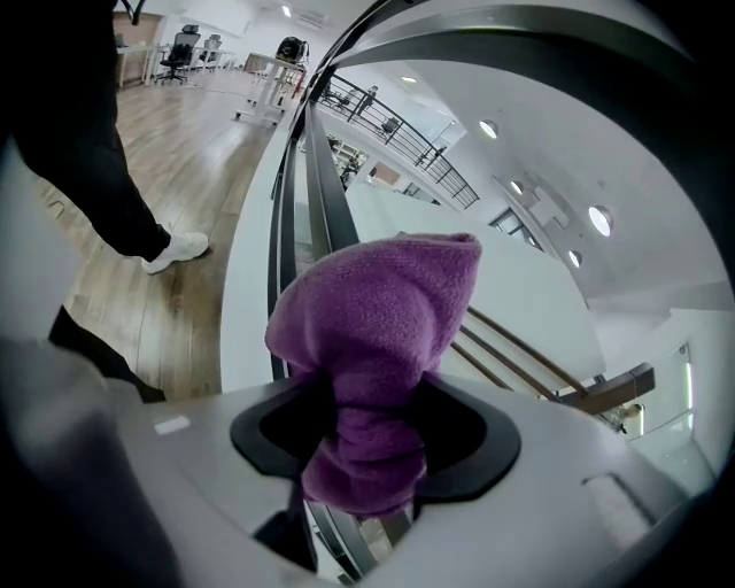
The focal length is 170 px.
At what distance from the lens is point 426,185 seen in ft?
17.391

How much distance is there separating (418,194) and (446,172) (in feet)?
11.436

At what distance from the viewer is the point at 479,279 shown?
1.310 meters

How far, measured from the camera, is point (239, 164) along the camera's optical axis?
2.823ft

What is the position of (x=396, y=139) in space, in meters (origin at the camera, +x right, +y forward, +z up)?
(0.790, 4.146, 4.401)

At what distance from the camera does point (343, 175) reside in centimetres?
508.9

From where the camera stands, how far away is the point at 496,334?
1.130 meters

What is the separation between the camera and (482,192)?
613.2 centimetres

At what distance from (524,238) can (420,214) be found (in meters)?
6.363

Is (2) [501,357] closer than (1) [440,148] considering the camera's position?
Yes

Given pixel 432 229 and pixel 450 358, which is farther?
pixel 432 229

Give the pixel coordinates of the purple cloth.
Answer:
(379, 304)

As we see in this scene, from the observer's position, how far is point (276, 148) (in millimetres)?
1005

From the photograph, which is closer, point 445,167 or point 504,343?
point 504,343

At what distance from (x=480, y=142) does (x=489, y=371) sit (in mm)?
6777

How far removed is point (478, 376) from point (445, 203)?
22.311ft

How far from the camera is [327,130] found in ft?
10.679

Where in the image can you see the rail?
(329,208)

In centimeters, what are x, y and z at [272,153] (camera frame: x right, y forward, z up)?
(-70.2, 95.9, 97.5)
